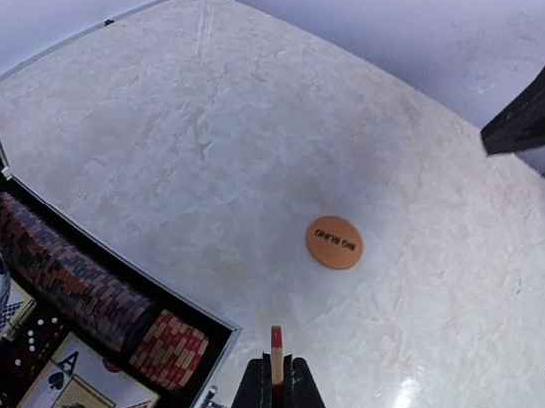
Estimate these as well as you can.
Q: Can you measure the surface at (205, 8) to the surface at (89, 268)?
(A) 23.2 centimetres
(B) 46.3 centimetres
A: (B) 46.3 centimetres
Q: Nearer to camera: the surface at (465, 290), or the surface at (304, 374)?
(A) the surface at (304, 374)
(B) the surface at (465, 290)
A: (A) the surface at (304, 374)
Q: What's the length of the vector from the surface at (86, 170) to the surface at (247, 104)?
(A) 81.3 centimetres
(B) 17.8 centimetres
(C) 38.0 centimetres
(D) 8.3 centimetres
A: (B) 17.8 centimetres
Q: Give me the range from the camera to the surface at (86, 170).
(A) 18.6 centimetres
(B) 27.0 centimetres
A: (B) 27.0 centimetres
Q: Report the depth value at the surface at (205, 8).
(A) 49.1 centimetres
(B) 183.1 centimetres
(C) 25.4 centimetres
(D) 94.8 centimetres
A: (A) 49.1 centimetres
